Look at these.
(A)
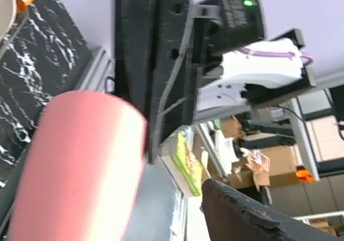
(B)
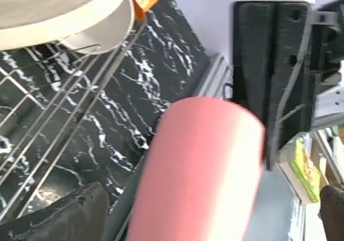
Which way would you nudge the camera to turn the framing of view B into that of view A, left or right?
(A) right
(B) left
A

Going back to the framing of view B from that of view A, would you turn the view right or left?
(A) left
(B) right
A

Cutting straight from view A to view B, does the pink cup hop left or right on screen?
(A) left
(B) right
B

